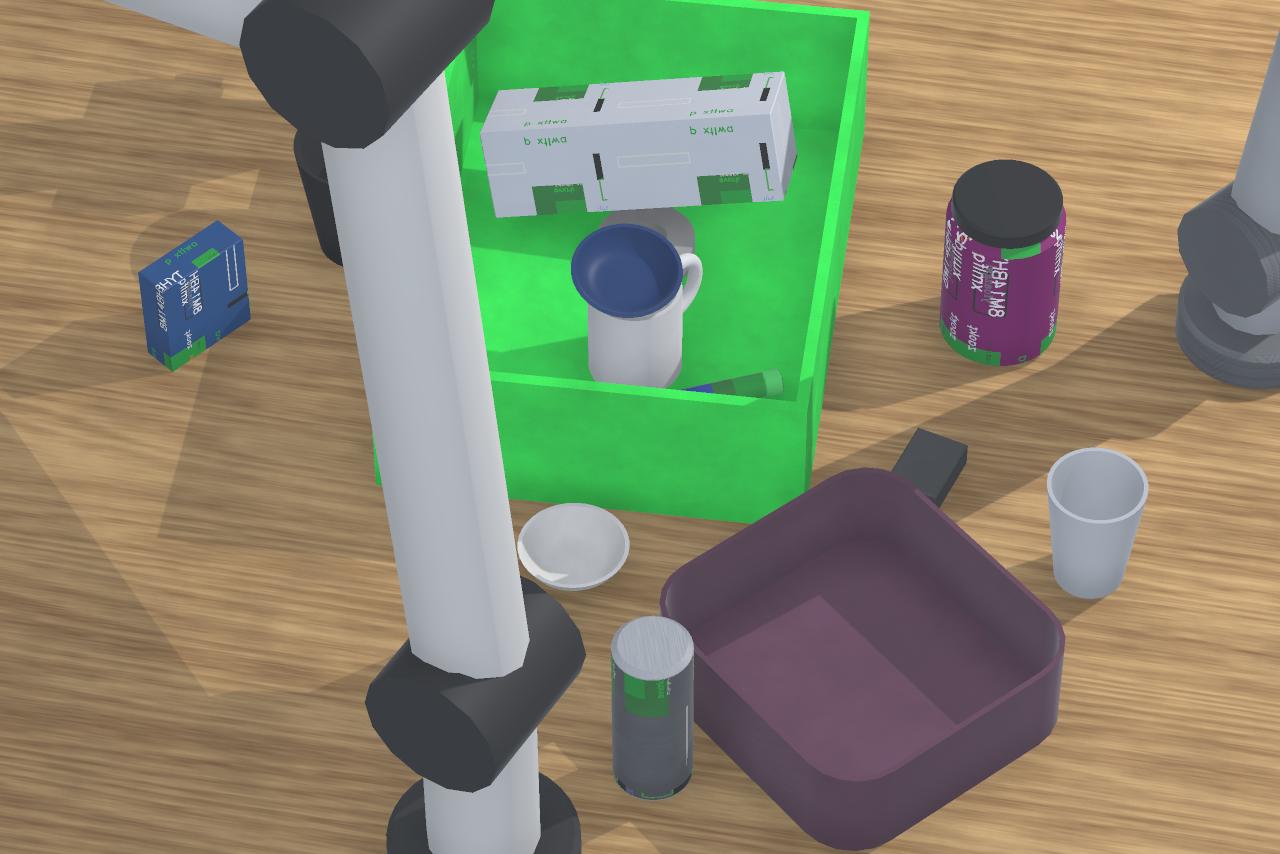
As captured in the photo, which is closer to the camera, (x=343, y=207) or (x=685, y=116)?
(x=343, y=207)

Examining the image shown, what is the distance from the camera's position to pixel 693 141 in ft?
10.72

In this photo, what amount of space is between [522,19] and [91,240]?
0.36m

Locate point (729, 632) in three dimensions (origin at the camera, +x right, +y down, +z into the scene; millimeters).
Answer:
(61, 139, 3090)

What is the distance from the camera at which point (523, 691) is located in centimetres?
278.4

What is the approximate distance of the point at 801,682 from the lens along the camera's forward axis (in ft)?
10.04

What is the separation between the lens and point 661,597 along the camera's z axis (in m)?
3.02

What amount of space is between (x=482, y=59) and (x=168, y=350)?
353 millimetres

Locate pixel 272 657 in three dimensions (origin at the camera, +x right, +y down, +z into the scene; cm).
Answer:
(-24.8, 15.6, 308.1)

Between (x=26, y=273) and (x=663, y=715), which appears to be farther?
(x=26, y=273)

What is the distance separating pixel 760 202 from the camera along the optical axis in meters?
3.37

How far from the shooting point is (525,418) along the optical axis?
3.11 meters

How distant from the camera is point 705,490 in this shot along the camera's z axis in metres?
3.14

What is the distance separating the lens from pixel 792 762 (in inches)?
115.91

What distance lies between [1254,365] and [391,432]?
828mm

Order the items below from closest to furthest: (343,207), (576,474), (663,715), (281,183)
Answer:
(343,207) < (663,715) < (576,474) < (281,183)

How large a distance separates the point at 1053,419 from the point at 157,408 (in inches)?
24.98
